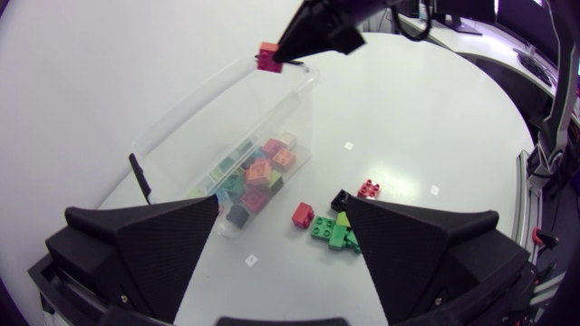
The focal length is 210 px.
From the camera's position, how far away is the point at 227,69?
0.355m

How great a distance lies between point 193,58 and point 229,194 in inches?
19.00

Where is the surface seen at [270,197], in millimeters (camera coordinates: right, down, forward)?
(-19, 88, 353)

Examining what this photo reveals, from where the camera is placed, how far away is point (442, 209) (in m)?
0.264

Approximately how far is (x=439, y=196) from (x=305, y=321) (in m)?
0.303

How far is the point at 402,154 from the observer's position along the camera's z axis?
0.357 m

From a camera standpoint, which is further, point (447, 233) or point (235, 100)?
point (235, 100)

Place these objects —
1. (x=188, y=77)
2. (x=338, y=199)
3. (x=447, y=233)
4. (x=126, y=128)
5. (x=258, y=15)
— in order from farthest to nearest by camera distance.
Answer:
(x=258, y=15) → (x=188, y=77) → (x=126, y=128) → (x=338, y=199) → (x=447, y=233)

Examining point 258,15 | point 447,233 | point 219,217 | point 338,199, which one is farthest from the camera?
point 258,15

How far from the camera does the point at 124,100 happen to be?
1.416 feet

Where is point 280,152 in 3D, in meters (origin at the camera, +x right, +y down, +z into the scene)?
(-0.001, 0.007, 0.301)

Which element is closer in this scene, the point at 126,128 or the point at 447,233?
the point at 447,233

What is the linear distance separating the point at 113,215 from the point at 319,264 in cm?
29.2

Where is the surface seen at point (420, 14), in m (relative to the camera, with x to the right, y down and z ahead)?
(0.787, -0.756, 0.773)

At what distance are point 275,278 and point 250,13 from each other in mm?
753

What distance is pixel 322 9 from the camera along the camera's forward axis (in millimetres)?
147

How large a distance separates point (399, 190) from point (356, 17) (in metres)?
0.286

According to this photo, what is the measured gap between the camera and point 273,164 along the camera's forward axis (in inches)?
11.89

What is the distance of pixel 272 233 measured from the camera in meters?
0.318

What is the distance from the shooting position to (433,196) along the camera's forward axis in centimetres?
28.5

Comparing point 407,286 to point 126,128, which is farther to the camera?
point 126,128

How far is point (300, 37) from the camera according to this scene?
16.7 centimetres

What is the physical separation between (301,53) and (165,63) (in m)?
0.484
